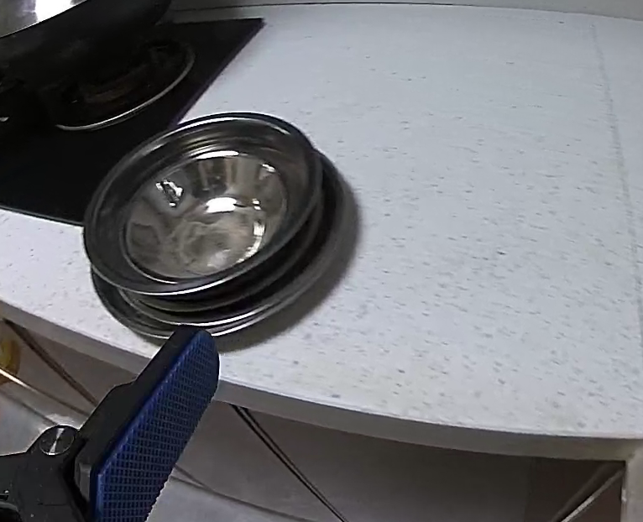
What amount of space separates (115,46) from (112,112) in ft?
0.255

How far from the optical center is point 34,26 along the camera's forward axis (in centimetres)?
42.0

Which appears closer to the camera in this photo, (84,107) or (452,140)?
(452,140)

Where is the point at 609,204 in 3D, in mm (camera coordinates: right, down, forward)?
(219, -39, 350)

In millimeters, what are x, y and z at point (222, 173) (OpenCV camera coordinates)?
(-80, -67, 400)

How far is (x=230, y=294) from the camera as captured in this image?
32.1 centimetres

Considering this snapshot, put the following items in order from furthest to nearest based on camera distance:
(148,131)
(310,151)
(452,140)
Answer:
(148,131), (452,140), (310,151)

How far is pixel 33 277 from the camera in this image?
0.415 metres

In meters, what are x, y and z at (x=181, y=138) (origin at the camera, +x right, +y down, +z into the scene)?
(-0.120, -0.098, 0.416)

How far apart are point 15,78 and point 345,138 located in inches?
15.59

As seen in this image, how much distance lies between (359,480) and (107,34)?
538 millimetres

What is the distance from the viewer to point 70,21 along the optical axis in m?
0.431

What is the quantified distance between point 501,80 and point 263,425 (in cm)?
40.9

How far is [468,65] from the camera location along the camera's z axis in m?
0.505

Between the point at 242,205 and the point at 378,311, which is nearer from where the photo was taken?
the point at 378,311

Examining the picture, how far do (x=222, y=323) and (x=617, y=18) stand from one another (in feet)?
1.995

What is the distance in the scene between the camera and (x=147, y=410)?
90 mm

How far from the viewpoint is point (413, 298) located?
33.3 centimetres

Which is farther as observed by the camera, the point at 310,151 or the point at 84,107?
the point at 84,107

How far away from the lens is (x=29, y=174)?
0.514 metres

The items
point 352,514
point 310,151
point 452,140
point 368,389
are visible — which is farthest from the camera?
point 352,514

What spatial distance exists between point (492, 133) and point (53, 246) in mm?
415

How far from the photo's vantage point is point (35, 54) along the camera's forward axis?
44.8 centimetres
